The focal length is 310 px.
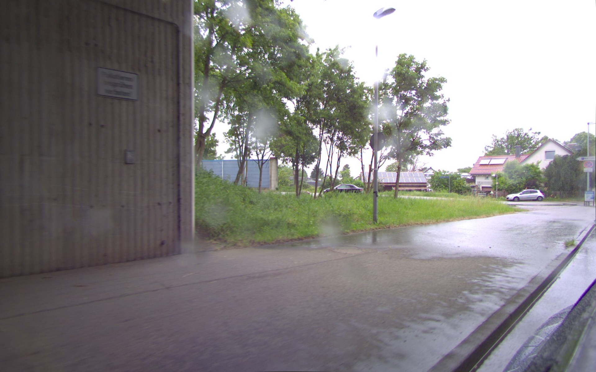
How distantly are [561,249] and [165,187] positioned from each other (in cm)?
830

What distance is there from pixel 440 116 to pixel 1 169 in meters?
21.0

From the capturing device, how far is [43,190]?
14.3 feet

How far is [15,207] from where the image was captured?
4205 millimetres

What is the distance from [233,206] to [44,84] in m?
4.81

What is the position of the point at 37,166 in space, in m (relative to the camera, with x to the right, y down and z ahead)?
(-3.61, -0.22, 4.32)

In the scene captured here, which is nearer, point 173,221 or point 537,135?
point 173,221

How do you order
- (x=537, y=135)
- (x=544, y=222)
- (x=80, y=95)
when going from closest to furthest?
(x=80, y=95) < (x=544, y=222) < (x=537, y=135)

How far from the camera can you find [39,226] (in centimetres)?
436

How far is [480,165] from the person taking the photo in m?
53.0

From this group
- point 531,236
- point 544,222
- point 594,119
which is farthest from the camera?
point 594,119

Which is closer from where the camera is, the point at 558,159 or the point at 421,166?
the point at 558,159

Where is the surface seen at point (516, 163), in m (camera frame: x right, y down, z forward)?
(31.62, -2.63, 43.86)

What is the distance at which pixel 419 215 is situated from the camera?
37.4ft

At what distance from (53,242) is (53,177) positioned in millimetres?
903

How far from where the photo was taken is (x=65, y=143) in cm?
453

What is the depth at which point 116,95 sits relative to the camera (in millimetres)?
4883

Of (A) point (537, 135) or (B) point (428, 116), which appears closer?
(B) point (428, 116)

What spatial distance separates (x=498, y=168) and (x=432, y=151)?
130 ft

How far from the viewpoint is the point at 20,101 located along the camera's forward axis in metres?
4.21

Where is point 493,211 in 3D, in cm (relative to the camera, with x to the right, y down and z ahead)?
(964, 134, 1489)

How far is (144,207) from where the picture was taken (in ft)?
16.9

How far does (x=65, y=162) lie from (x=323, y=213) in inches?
254
